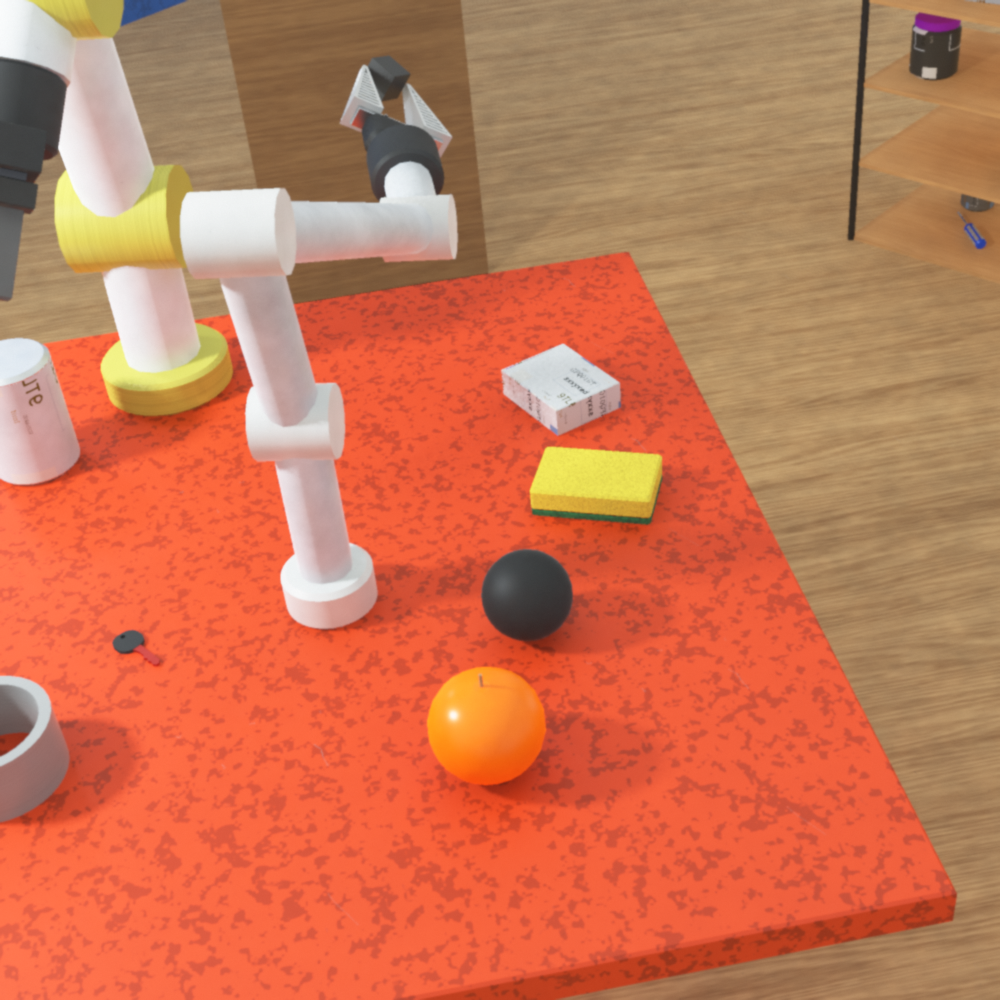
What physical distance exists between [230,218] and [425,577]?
1.206ft

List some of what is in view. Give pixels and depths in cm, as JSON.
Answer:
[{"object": "key", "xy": [132, 645], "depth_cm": 111.5}, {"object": "ball", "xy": [527, 595], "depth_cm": 104.3}]

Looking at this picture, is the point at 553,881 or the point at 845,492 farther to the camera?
the point at 845,492

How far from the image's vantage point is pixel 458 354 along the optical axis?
4.630 feet

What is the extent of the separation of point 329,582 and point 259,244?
1.003 feet

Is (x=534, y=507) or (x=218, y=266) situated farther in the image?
(x=534, y=507)

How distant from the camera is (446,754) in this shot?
0.948 metres

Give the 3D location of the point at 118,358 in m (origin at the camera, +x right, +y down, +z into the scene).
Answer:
(-0.358, -0.133, 1.391)

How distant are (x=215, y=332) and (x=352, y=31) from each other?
123.8 cm

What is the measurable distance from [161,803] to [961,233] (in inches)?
85.80

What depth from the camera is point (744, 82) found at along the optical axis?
3416mm

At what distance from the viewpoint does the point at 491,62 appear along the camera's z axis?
364.9cm

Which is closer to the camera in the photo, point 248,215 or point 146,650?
point 248,215

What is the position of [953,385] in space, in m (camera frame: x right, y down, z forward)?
(0.725, -0.183, 2.374)

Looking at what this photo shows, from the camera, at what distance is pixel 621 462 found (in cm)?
120.8

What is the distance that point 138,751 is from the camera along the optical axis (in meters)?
1.031

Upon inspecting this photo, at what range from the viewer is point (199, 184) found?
10.596ft

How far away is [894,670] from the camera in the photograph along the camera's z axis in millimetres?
1883
